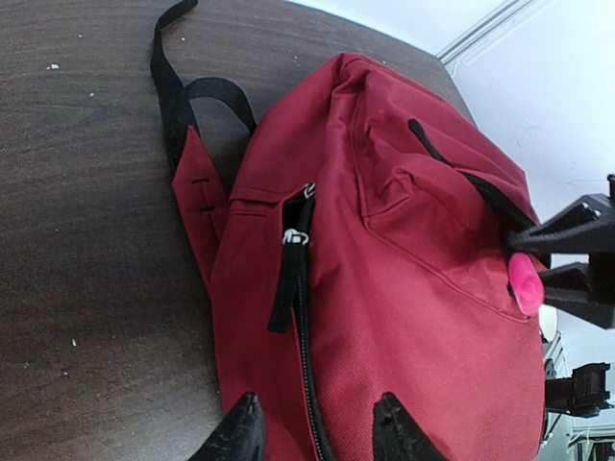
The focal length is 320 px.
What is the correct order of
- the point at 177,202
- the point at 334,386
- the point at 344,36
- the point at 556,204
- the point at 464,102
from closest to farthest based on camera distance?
the point at 334,386
the point at 177,202
the point at 344,36
the point at 556,204
the point at 464,102

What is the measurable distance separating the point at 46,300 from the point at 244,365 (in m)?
0.143

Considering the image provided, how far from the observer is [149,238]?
0.705ft

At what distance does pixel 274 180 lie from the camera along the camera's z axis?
213 millimetres

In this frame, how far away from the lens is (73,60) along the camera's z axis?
8.20 inches

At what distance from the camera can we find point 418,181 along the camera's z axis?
18.5 centimetres

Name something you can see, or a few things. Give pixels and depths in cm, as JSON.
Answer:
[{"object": "black zipper", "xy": [307, 347], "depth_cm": 13.5}]

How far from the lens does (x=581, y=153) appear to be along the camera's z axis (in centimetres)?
49.5

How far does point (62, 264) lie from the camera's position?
17.5 centimetres

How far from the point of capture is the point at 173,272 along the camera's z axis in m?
0.218

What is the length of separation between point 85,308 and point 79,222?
0.201 ft

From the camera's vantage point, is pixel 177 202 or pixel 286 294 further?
pixel 177 202

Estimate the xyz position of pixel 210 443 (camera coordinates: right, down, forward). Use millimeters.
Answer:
(-24, 47, 63)

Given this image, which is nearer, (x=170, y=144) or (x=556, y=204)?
(x=170, y=144)

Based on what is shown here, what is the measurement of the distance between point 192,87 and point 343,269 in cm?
21.7

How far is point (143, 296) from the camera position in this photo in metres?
0.201

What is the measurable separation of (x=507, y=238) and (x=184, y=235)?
9.04 inches

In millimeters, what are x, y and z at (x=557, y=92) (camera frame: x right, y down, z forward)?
(519, -315, 508)
